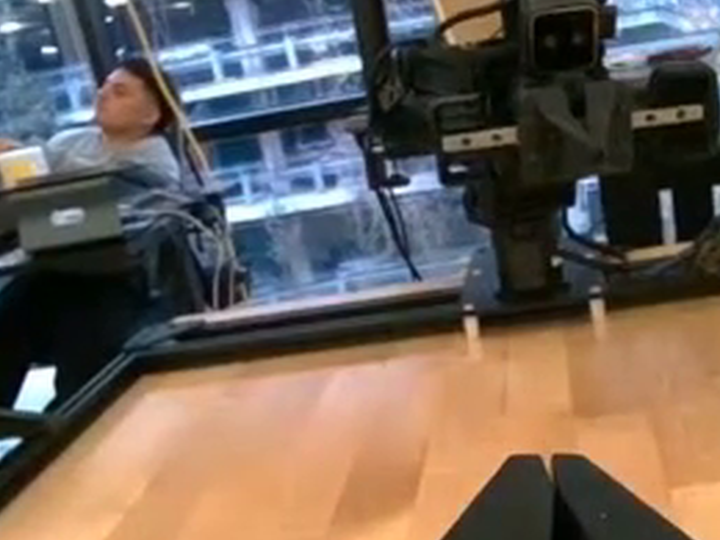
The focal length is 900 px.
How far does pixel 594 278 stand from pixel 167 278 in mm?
1656

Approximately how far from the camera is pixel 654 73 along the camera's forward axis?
0.58m

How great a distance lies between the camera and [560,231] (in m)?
0.76

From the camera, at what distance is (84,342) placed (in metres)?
2.23

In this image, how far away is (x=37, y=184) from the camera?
2022 mm

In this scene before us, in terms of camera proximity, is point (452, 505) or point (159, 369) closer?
point (452, 505)

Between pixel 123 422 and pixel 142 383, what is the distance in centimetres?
8.7

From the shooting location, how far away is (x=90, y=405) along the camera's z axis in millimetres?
748

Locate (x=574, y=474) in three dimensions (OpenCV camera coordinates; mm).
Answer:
(23, 22, 93)

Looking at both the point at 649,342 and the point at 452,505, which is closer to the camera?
the point at 452,505

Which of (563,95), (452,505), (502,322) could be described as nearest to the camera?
(452,505)

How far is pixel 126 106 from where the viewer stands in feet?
8.26

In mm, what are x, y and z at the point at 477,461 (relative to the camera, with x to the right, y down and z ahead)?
(73, 117, 536)

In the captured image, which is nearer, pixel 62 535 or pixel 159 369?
pixel 62 535

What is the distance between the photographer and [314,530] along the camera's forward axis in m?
0.50

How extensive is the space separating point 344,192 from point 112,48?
0.97 meters

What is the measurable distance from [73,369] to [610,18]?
1.93 m

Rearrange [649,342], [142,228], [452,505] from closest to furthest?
1. [452,505]
2. [649,342]
3. [142,228]

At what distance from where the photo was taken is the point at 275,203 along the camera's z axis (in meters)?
3.41

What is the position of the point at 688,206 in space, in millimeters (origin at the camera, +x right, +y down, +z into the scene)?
(400, -78, 1061)

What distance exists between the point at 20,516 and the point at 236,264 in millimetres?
2148

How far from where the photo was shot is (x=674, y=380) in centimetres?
58.4

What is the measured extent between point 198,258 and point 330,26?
123.6 cm
